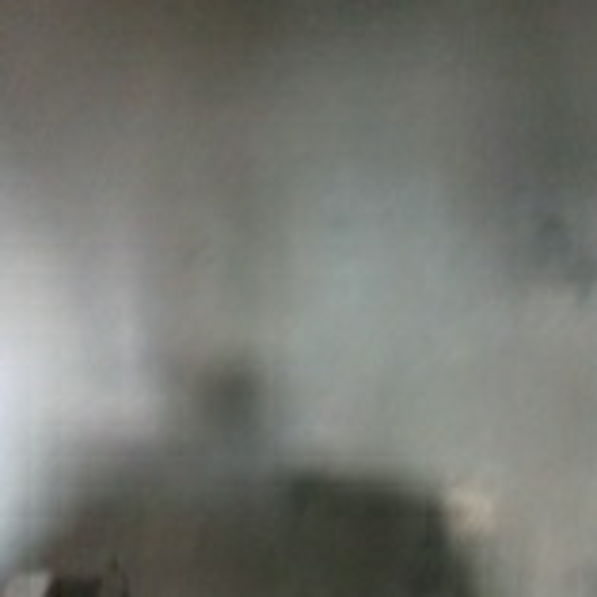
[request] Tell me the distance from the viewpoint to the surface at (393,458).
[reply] 4.3 inches
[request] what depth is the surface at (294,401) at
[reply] 4.2 inches
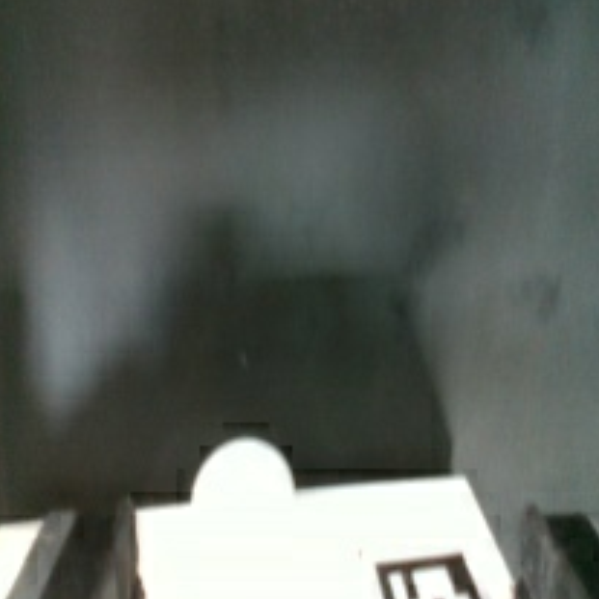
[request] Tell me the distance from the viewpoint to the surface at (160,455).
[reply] 4.4 inches
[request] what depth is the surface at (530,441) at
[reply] 4.9 inches
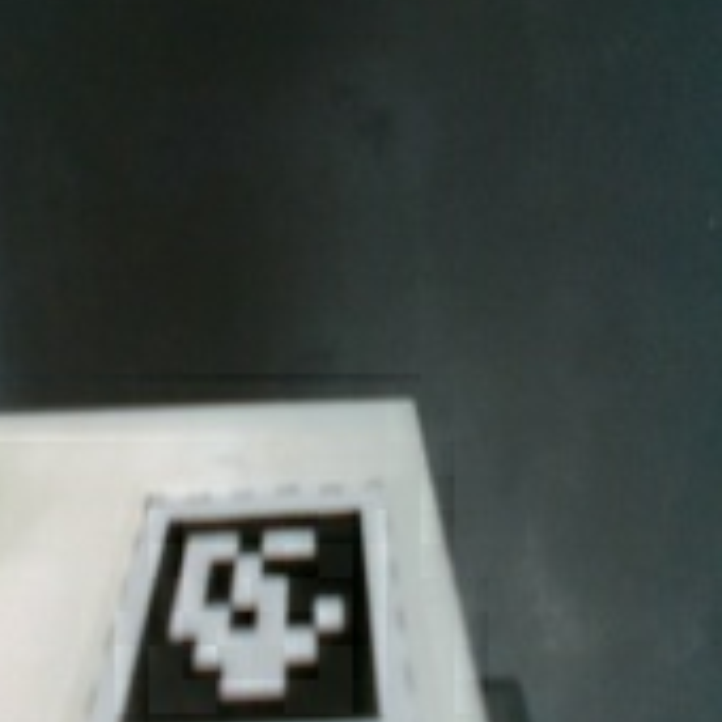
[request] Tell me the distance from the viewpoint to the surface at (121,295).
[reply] 5.5 inches
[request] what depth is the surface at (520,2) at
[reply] 5.5 inches
